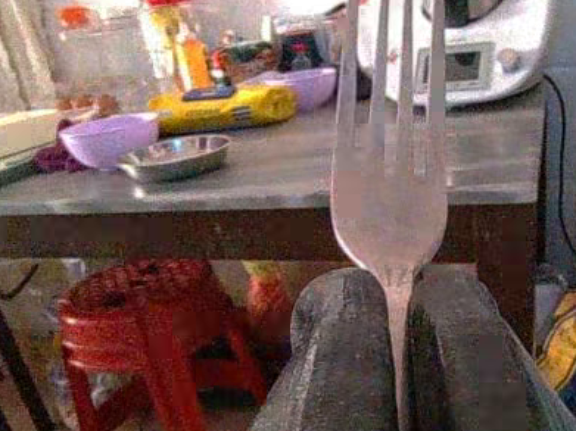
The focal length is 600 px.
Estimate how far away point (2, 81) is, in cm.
147.1
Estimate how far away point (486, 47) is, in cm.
91.0
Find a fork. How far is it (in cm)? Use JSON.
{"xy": [388, 203], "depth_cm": 11.9}
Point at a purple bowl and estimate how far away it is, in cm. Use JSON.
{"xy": [97, 141], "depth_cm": 83.0}
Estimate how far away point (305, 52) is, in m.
1.20
